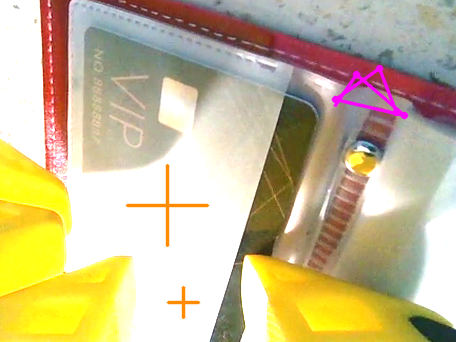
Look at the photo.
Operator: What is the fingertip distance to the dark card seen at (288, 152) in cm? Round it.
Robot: 4 centimetres.
